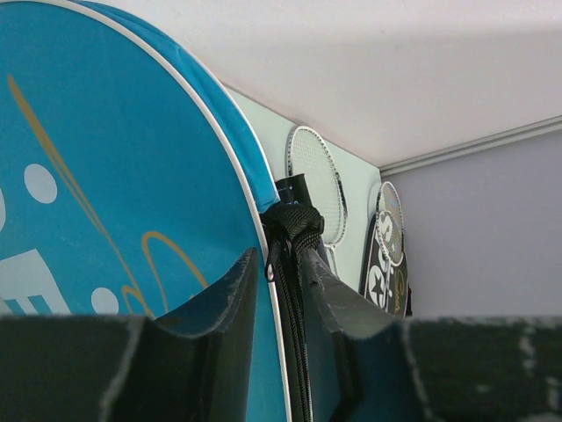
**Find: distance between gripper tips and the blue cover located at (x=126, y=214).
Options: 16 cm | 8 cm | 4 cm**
8 cm

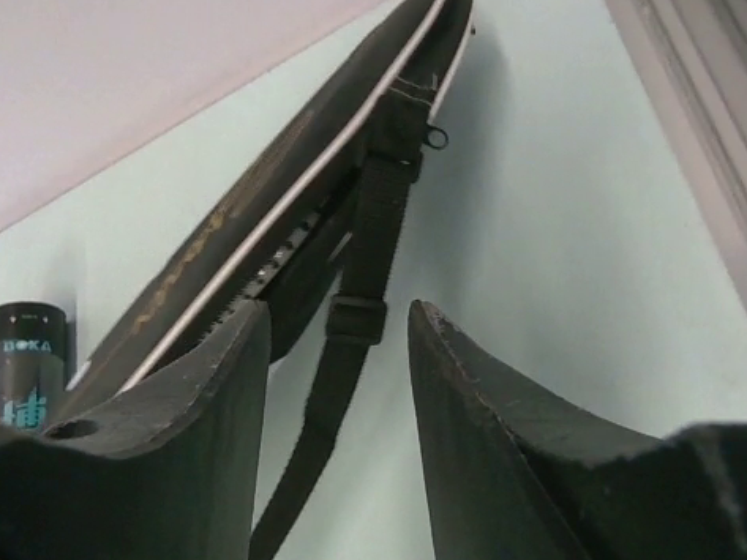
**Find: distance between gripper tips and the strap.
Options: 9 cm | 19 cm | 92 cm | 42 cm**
9 cm

